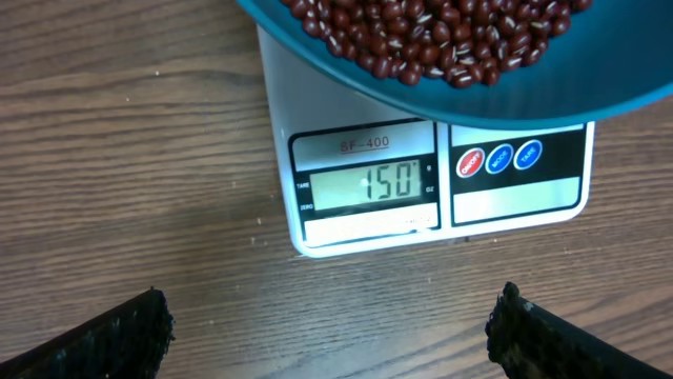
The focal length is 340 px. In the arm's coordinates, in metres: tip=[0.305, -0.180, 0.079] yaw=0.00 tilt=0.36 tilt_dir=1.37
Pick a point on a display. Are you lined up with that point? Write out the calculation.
Display: pixel (386, 182)
Going straight down, the gripper lands at: (324, 244)
Offset right in the image ≈ 0.029 m
Offset up in the image ≈ 0.030 m
Image right, in the arm's axes = (cos(yaw), sin(yaw)) = (cos(0.00), sin(0.00)) = (1.000, 0.000)
Image up, in the arm's axes = (-sin(yaw), cos(yaw)) = (0.000, 1.000)
Move = offset right × image right + offset up × image up = 0.029 × (1.000, 0.000) + 0.030 × (0.000, 1.000) = (0.029, 0.030) m
New position = tip + move = (0.305, -0.180) + (0.029, 0.030) = (0.334, -0.150) m
Distance to move = √(0.029² + 0.030²) = 0.042 m
Lined up (within 0.02 m)? 0.042 ≥ 0.02, so no
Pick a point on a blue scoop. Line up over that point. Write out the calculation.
Blue scoop: pixel (602, 74)
Going straight down, the gripper lands at: (324, 244)
Offset right in the image ≈ 0.078 m
Offset up in the image ≈ 0.067 m
Image right, in the arm's axes = (cos(yaw), sin(yaw)) = (cos(0.00), sin(0.00)) = (1.000, 0.000)
Image up, in the arm's axes = (-sin(yaw), cos(yaw)) = (0.000, 1.000)
Move = offset right × image right + offset up × image up = 0.078 × (1.000, 0.000) + 0.067 × (0.000, 1.000) = (0.078, 0.067) m
New position = tip + move = (0.305, -0.180) + (0.078, 0.067) = (0.383, -0.113) m
Distance to move = √(0.078² + 0.067²) = 0.103 m
Lined up before moving (within 0.02 m)? 0.103 ≥ 0.02, so no
